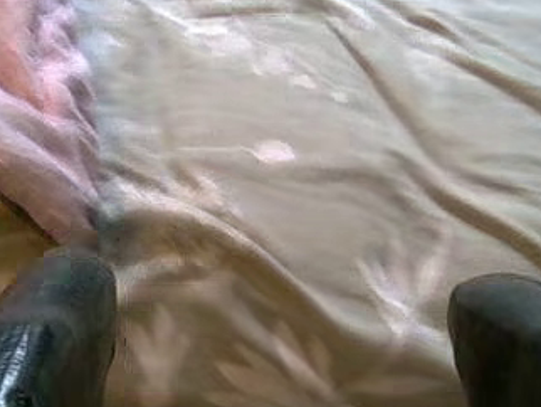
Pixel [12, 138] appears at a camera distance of 285 mm.
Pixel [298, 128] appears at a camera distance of 382 mm.
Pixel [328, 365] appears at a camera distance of 312 mm.
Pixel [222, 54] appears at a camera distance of 419 mm.
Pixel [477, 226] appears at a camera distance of 350 mm.
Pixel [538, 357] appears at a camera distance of 73 mm.
